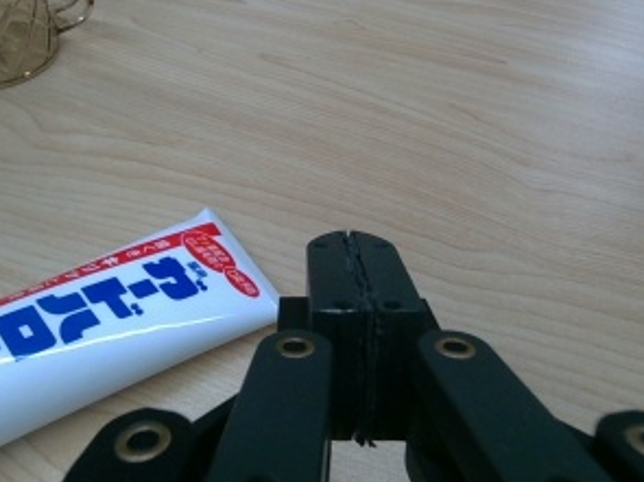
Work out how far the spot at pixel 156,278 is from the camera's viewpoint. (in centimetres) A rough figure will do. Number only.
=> 16
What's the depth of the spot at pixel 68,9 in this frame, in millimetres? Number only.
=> 284
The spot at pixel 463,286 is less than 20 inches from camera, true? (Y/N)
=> Y
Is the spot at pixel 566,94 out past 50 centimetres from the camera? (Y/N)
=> N
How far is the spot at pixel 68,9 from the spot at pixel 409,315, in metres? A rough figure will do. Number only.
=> 0.31
